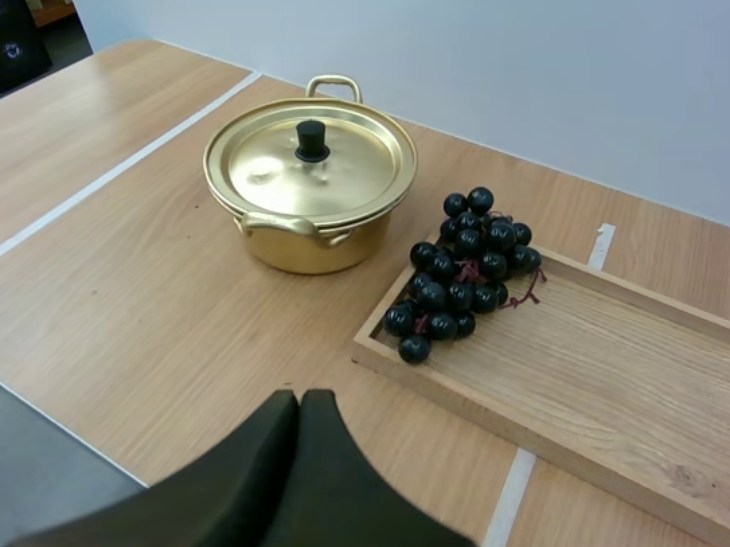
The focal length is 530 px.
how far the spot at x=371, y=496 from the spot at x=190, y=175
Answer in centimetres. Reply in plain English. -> Around 50.1 cm.
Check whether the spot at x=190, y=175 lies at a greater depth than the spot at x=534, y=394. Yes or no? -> Yes
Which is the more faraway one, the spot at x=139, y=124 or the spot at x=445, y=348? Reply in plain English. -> The spot at x=139, y=124 is further away.
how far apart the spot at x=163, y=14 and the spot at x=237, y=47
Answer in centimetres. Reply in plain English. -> My estimate is 12.1 cm.
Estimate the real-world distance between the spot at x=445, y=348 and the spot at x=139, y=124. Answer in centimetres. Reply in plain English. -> The distance is about 43.1 cm.
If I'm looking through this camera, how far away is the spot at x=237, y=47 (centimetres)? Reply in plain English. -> It's about 65.6 cm away.
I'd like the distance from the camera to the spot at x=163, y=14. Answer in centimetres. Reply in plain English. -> Looks like 68.0 cm.
